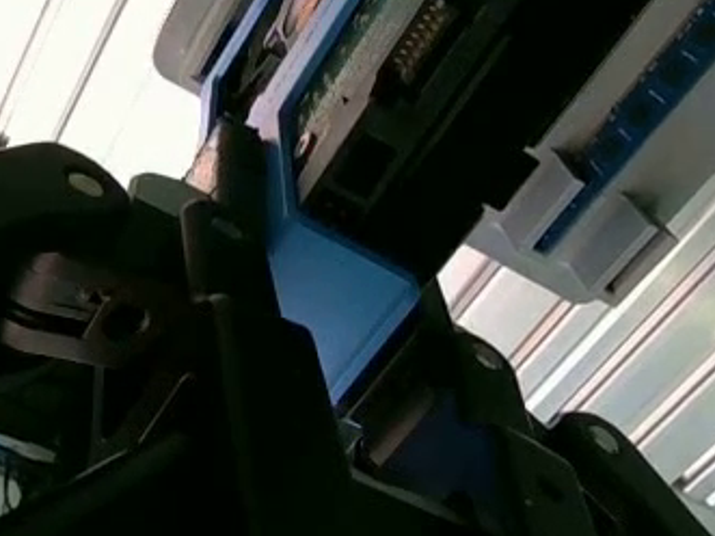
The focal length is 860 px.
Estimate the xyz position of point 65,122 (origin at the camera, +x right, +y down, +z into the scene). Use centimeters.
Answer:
(-11.0, -5.5, 31.2)

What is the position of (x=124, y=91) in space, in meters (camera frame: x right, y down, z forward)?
(-0.086, -0.065, 0.309)

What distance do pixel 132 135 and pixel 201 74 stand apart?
0.135 feet

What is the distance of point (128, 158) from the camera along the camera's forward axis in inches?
12.68

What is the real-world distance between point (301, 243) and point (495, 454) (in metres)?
0.042

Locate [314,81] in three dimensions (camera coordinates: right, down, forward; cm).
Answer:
(-0.8, -3.4, 15.5)

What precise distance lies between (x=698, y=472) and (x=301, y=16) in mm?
340

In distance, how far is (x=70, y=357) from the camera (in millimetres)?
103

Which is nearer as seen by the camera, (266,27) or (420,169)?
(420,169)

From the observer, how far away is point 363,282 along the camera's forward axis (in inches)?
5.08

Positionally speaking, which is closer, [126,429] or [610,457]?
[126,429]

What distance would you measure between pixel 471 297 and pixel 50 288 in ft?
0.931

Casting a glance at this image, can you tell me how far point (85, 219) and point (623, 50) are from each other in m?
0.258

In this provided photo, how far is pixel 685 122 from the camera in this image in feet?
1.091

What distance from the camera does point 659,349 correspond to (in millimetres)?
396

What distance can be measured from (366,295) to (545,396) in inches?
11.41

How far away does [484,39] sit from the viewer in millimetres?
116

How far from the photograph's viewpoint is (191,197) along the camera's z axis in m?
0.127

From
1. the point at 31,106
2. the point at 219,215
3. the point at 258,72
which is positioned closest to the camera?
the point at 219,215

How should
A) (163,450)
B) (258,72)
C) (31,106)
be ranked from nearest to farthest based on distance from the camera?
(163,450), (258,72), (31,106)

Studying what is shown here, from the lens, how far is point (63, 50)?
29.9 cm

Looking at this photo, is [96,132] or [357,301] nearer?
[357,301]

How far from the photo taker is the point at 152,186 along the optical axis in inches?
4.89
